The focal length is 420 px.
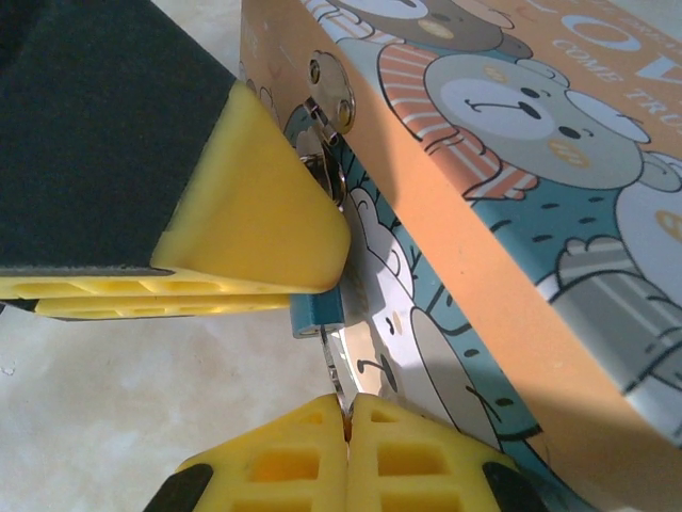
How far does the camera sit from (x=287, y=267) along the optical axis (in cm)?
7.8

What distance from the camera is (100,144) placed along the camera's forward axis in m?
0.060

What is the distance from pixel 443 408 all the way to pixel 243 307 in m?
0.055

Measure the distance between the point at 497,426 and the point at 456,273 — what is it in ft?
0.084

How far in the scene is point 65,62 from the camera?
6.1cm

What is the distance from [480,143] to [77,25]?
0.065 m

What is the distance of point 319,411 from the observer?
0.272 ft

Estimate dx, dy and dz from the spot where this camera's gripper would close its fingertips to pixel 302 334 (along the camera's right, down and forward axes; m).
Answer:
(-0.009, -0.019, 0.002)

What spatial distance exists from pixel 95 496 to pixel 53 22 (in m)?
0.159

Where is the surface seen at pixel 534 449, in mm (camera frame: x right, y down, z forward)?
(28, 27, 60)

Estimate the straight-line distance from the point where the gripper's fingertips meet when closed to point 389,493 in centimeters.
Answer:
3.6

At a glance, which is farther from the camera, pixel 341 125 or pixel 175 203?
pixel 341 125

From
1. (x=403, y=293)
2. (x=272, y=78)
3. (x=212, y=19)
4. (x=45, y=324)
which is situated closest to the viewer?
(x=403, y=293)

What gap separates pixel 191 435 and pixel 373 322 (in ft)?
0.339

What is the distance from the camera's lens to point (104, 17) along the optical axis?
65 mm

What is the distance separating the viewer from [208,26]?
0.312 meters

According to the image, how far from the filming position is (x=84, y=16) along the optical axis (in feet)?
0.209

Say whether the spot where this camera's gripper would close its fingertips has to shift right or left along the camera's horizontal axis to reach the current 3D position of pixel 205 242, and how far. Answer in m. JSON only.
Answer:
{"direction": "left", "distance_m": 0.022}

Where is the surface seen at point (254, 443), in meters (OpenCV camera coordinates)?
(-0.015, 0.031, 0.070)

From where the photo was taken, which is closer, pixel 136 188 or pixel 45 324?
pixel 136 188

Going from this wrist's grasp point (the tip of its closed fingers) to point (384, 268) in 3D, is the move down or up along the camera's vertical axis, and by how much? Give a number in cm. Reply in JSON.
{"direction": "up", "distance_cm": 3.4}

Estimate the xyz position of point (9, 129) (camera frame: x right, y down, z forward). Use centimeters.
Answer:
(-4.6, -1.8, 5.7)

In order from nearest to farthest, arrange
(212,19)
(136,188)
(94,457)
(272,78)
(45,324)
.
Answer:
(136,188)
(272,78)
(94,457)
(45,324)
(212,19)

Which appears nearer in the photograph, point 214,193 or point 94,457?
point 214,193

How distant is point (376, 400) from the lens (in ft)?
0.288

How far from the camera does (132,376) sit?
174 millimetres
